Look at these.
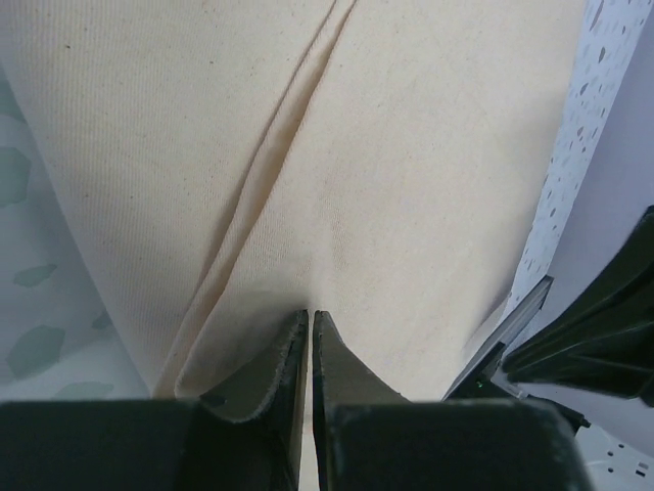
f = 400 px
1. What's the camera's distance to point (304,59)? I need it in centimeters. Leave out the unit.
13.0
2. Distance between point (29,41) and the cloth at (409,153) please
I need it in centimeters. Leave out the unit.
14.7
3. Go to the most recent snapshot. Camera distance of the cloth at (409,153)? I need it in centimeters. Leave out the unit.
19.0
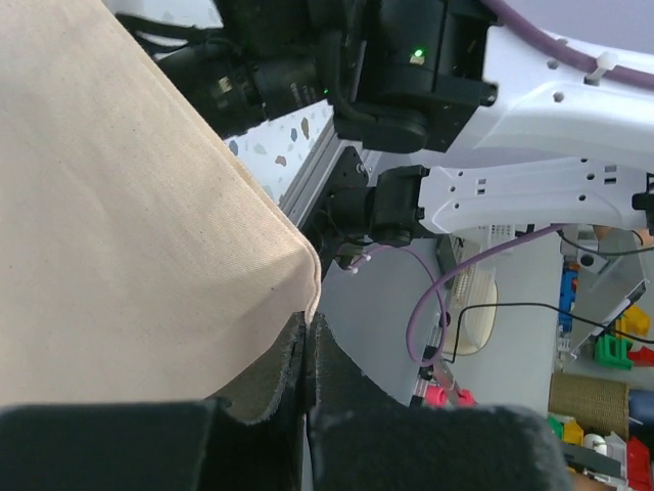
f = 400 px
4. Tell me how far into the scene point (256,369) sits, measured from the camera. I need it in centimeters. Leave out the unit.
9.1
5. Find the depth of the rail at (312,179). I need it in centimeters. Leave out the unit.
50.7
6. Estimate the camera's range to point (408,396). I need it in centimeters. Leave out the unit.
81.0
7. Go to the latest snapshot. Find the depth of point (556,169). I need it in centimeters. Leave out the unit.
35.2
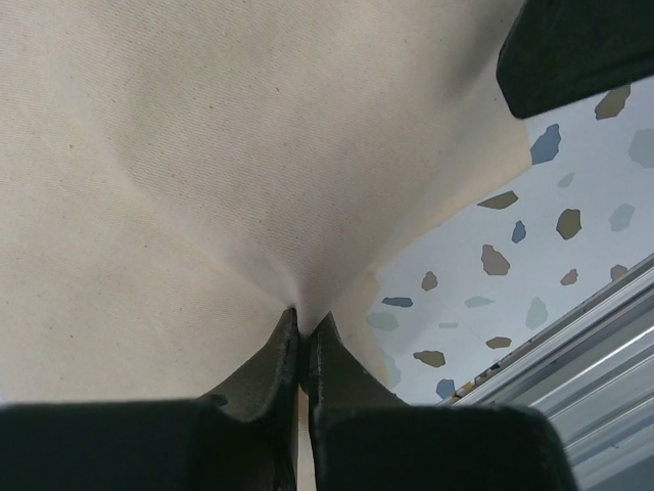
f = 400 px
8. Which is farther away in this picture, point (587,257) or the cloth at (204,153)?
point (587,257)
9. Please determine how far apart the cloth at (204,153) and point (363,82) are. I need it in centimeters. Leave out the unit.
6.9
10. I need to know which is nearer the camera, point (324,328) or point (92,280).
point (324,328)
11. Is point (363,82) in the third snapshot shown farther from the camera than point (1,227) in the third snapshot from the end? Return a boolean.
true
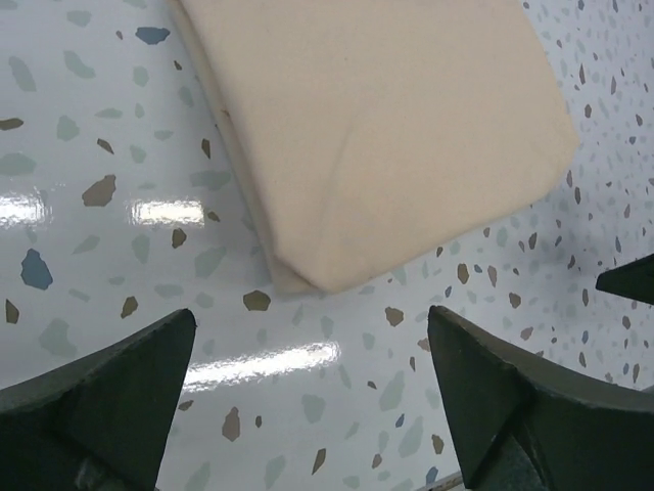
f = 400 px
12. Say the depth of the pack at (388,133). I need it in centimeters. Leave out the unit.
25.6
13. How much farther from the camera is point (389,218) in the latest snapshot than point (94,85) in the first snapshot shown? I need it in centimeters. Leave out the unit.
15.9
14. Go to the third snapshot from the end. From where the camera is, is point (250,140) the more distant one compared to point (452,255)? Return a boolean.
false
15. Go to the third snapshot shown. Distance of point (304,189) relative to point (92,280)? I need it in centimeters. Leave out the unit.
11.2
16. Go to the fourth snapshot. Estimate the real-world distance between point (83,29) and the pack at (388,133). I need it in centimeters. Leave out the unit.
18.8
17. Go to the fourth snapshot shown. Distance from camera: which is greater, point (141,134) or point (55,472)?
point (141,134)
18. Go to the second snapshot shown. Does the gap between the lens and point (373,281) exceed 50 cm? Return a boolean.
true
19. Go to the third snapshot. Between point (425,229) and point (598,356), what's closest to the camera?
point (425,229)
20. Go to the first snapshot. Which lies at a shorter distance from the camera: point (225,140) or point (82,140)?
point (82,140)
